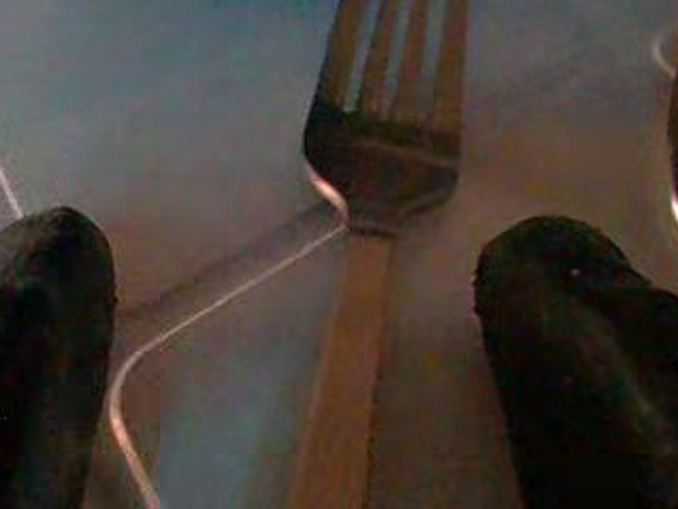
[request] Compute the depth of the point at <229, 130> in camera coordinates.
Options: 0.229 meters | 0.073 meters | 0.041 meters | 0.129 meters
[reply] 0.129 meters
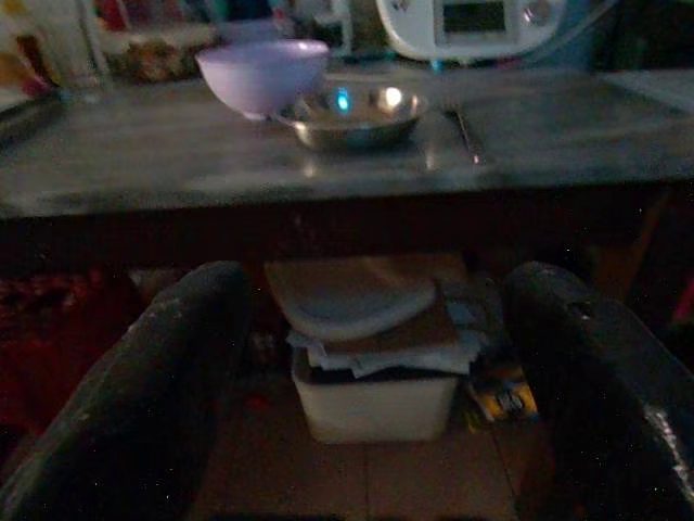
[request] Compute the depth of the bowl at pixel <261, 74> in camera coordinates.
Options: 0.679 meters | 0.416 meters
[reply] 0.416 meters
